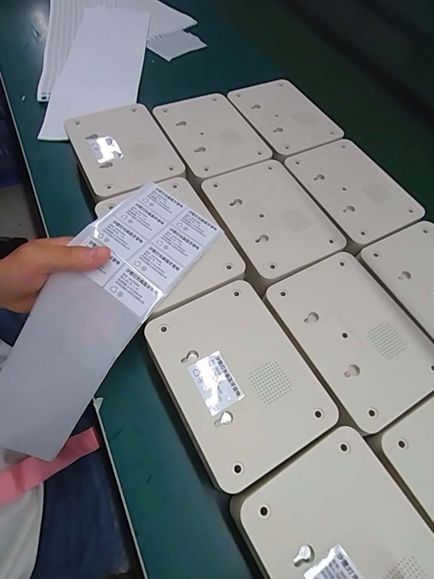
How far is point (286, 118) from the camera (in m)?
0.413
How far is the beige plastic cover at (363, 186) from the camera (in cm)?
35.9
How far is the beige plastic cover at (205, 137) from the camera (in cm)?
38.9
